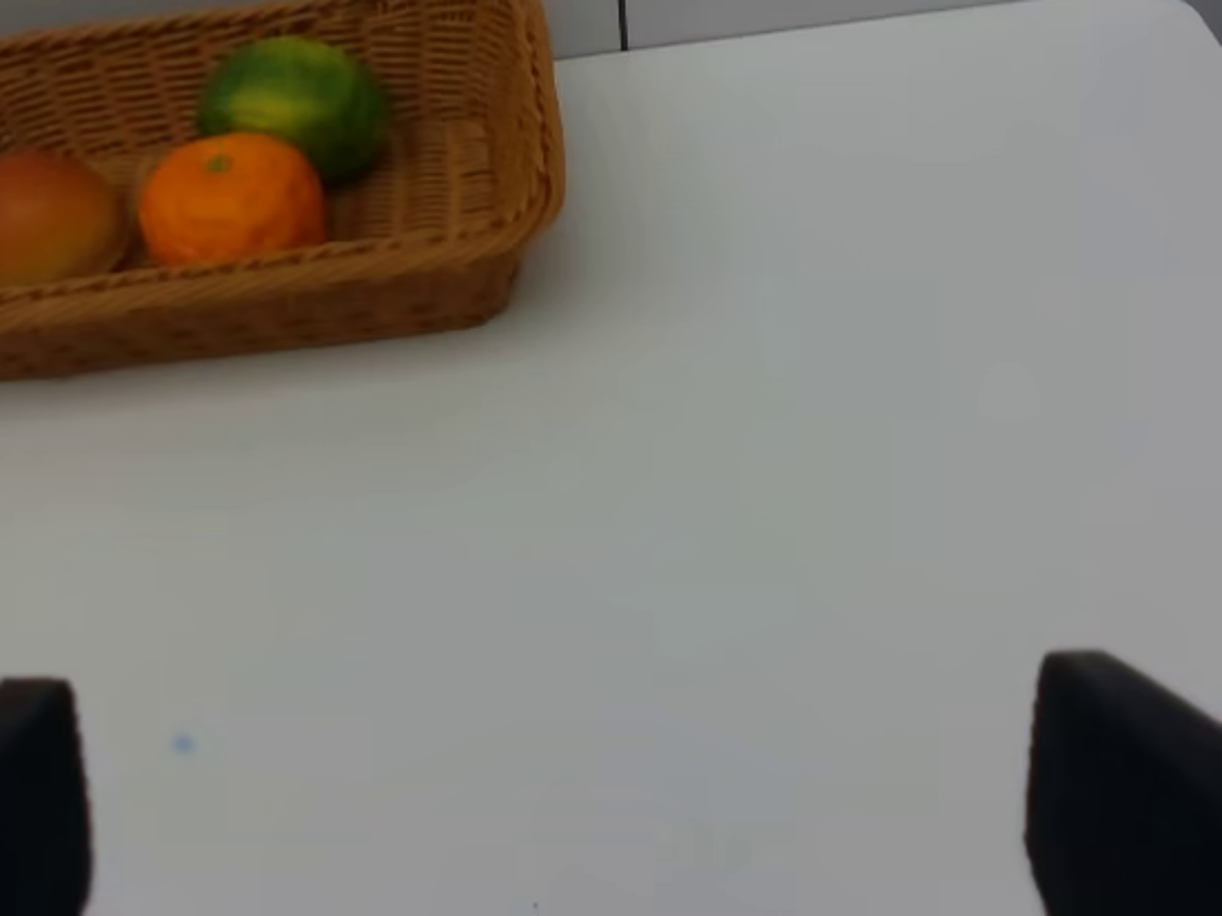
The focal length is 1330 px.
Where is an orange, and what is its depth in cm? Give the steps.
Location: (233, 196)
Edges: (141, 215), (317, 180)
Apparent size = √((317 − 141)² + (215 − 180)²) = 179 px
Real size ≈ 7.1 cm
Distance from the camera = focal length × real size ÷ apparent size = 1330 × 7.1 ÷ 179 = 52.8 cm
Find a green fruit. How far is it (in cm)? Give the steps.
Location: (298, 89)
Edges: (217, 71), (387, 135)
Apparent size = √((387 − 217)² + (135 − 71)²) = 182 px
Real size ≈ 7.7 cm
Distance from the camera = focal length × real size ÷ apparent size = 1330 × 7.7 ÷ 182 = 56.3 cm
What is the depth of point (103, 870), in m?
0.410
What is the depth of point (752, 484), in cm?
47.6
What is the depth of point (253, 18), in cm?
60.5
